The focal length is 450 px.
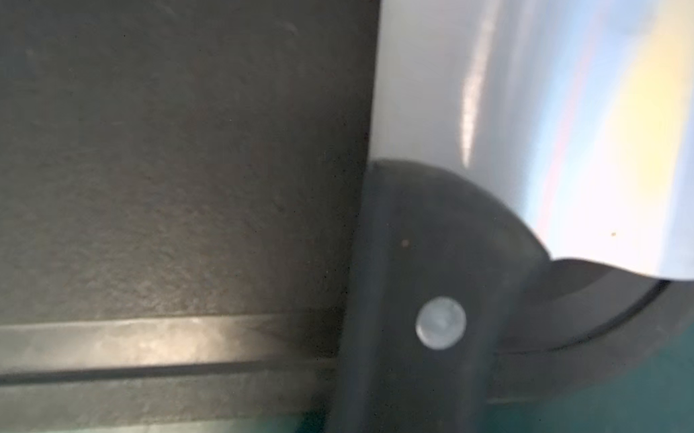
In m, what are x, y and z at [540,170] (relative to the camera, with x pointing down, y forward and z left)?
(-0.007, 0.075, -0.033)

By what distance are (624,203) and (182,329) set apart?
0.085 metres

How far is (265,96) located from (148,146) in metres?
0.022

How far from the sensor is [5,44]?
80 mm

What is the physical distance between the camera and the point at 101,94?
0.267ft

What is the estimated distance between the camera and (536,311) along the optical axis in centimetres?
8.9

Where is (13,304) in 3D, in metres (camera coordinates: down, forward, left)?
(0.015, 0.086, 0.060)

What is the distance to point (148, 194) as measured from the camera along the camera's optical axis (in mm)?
84

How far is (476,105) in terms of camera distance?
0.074m

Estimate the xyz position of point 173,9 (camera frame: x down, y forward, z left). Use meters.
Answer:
(-0.032, 0.080, 0.028)

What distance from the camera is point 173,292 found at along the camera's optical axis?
0.087 metres

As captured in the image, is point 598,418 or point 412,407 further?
point 598,418

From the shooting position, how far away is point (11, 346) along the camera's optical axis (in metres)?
0.087

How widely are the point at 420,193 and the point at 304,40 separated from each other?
32 mm

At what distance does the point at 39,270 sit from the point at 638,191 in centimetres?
10.9

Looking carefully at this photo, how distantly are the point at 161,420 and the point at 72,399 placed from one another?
1.7 centimetres

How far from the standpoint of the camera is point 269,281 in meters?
0.087

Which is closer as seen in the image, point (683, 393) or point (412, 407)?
point (412, 407)

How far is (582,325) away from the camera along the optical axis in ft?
0.297
